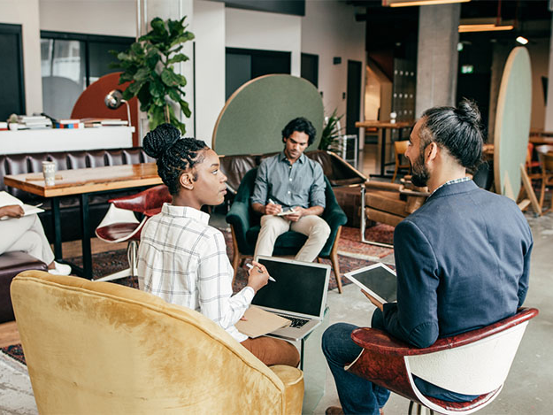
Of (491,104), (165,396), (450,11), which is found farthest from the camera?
(491,104)

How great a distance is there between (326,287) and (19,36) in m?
7.58

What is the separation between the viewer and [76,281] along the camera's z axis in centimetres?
138

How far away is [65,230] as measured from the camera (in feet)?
17.4

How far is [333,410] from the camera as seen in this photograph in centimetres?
246

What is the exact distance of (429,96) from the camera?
10423 mm

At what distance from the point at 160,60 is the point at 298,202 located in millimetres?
2611

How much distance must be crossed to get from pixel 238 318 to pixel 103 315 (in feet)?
2.13

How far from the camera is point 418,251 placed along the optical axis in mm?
1670

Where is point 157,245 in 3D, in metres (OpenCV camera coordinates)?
(-0.39, 0.12, 1.87)

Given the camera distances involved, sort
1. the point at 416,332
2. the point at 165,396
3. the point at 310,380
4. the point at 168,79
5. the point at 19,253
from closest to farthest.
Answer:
the point at 165,396, the point at 416,332, the point at 310,380, the point at 19,253, the point at 168,79

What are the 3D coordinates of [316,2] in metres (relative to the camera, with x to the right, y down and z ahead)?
(0.92, -4.78, 13.59)

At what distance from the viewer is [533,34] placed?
15.6 metres

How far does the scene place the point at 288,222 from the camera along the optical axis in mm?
4305

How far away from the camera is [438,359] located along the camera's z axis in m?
1.76

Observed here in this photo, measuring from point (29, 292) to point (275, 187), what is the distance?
3.06m

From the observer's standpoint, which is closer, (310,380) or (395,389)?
(395,389)

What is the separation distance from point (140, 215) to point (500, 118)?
3370mm

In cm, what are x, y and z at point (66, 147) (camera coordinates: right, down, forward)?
(-218, -63, 600)

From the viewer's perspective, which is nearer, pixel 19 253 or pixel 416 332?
pixel 416 332

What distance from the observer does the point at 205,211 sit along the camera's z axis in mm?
7112

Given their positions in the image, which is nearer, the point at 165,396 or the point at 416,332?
the point at 165,396

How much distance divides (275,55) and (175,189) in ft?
31.4
